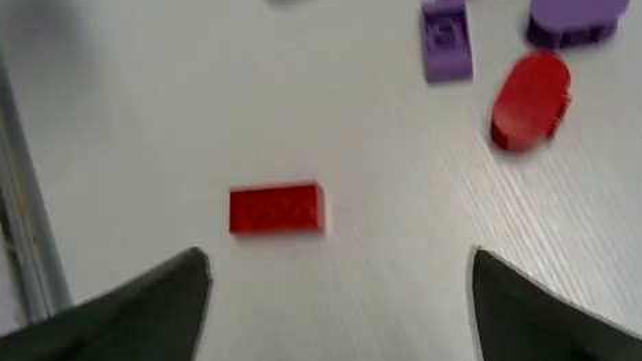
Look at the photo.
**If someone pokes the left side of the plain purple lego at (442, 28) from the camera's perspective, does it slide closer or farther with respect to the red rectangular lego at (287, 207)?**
farther

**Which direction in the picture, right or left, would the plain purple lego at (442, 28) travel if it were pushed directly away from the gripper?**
right

